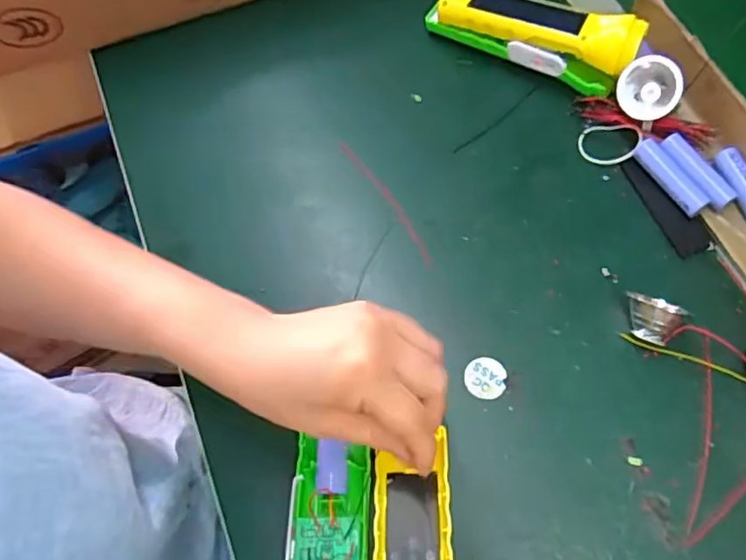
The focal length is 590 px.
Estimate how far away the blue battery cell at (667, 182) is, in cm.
43.1
